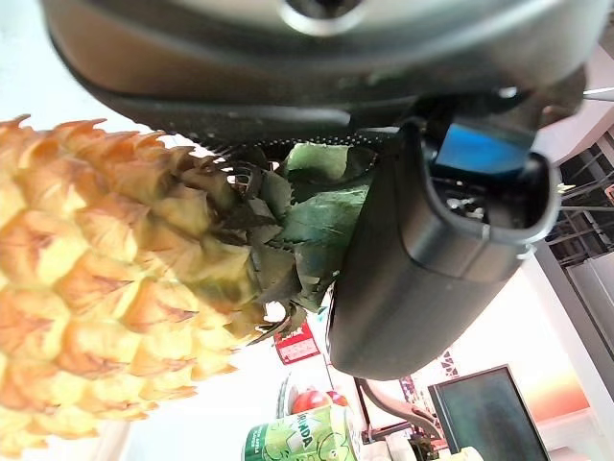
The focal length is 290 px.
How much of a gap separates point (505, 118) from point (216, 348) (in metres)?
0.085

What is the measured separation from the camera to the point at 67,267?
2.73 inches

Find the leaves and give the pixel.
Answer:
[307, 210]

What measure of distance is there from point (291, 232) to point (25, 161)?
63mm

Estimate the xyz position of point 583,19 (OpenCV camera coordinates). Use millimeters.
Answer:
(37, -31, 40)

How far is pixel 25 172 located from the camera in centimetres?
6.5

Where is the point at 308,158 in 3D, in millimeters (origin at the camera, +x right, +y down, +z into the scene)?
(-4, -23, 79)

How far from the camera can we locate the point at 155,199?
77 mm

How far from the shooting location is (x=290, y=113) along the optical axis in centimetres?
5.3

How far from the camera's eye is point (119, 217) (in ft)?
0.240

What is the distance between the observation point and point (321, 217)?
8.1cm

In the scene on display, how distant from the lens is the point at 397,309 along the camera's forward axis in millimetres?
62

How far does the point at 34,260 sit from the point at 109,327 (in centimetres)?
2.3

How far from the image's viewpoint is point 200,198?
7.9 centimetres

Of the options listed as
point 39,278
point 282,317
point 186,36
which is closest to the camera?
point 186,36

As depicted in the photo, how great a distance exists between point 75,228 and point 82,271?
11 mm

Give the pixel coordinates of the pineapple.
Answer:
(97,289)

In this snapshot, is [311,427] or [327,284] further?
[311,427]

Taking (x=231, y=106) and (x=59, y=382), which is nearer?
(x=231, y=106)
